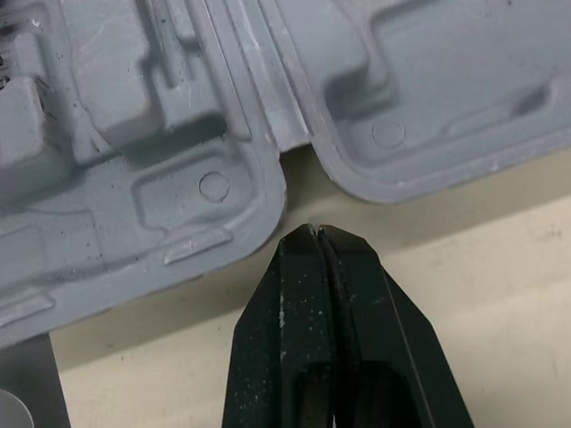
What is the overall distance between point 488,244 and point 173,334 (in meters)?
0.088

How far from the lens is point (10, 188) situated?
10.3cm

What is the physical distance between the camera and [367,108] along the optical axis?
4.09 inches

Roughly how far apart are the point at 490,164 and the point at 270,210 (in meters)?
0.046

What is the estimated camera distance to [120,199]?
10.8 cm

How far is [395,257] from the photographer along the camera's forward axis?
0.105m

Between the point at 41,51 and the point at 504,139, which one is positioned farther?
the point at 41,51

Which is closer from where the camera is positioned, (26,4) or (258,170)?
(258,170)

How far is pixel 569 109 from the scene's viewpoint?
81 mm

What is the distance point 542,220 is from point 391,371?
0.072 metres

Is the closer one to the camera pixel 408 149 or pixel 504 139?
pixel 504 139

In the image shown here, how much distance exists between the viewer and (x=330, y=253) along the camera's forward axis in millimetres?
84

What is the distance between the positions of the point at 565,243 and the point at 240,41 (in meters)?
0.097

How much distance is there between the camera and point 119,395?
0.111 metres

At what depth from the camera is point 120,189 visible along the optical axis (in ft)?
0.355

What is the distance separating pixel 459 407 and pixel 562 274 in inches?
2.56

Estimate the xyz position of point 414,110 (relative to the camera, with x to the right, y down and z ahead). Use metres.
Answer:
(0.034, -0.027, 0.103)

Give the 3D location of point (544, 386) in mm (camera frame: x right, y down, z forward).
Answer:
(64, 43, 97)

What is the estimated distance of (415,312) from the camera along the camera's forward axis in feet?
0.223

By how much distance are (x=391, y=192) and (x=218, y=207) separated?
46mm

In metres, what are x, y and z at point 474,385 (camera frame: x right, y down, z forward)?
(0.047, 0.043, 0.099)
